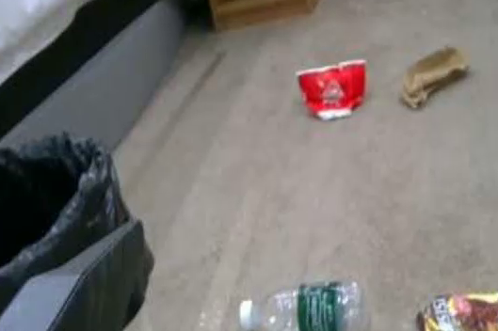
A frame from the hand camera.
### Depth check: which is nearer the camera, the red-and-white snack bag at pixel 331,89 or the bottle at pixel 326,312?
bottle

